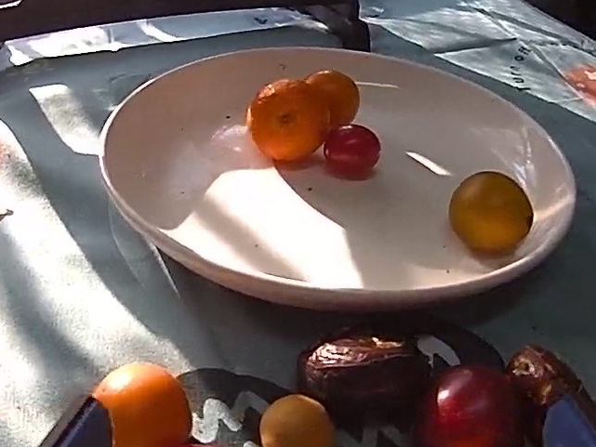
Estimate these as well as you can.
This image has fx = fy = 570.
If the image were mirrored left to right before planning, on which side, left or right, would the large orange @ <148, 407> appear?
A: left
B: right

B

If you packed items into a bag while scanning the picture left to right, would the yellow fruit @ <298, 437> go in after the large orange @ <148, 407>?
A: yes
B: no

A

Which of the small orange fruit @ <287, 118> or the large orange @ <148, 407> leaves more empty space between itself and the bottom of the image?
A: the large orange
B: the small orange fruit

B

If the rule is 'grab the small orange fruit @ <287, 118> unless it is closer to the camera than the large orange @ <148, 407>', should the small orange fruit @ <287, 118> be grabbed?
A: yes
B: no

A

